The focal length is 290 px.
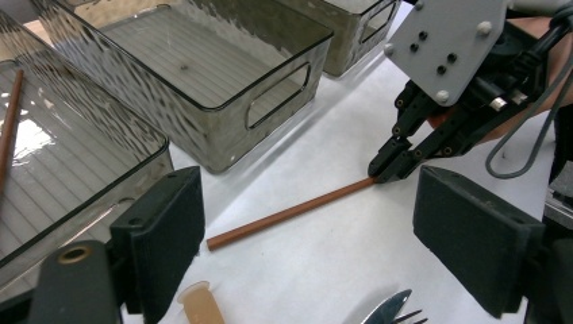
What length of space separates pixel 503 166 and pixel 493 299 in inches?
11.36

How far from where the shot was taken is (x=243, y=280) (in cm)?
20.0

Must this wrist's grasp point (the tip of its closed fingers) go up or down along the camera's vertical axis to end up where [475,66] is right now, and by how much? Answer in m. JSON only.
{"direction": "up", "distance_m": 0.057}

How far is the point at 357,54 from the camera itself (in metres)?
0.35

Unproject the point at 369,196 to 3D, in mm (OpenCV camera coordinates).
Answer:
(72, 30, 255)

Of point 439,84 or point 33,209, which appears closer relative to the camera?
point 439,84

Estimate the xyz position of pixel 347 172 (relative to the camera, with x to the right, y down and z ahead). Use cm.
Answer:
(5.6, 0.9, 26.8)

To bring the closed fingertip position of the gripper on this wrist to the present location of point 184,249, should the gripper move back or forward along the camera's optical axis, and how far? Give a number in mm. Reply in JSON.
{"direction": "back", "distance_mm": 30}

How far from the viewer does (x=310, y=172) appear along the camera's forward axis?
10.33 inches

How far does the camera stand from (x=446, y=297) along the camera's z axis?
0.21 meters

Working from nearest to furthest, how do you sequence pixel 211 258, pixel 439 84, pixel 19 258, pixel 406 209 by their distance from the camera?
1. pixel 19 258
2. pixel 439 84
3. pixel 211 258
4. pixel 406 209

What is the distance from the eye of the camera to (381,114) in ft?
1.06

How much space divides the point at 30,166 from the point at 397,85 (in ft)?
1.22

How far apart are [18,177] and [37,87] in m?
0.11

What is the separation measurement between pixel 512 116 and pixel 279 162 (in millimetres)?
172

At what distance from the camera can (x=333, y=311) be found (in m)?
0.20

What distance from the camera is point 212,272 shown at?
0.20 meters

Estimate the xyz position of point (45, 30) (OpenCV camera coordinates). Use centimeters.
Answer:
(-25.0, -13.7, 30.1)

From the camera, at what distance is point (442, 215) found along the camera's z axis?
85 mm

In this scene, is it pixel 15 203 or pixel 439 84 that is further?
pixel 15 203

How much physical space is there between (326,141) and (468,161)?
147 mm

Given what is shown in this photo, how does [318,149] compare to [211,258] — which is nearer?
[211,258]

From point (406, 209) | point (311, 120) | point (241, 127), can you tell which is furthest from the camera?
point (311, 120)

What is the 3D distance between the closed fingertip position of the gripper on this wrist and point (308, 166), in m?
0.15

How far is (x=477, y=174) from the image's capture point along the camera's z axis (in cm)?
28.7

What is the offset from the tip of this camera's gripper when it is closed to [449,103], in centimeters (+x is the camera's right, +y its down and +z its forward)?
(8.4, -4.2, 5.5)
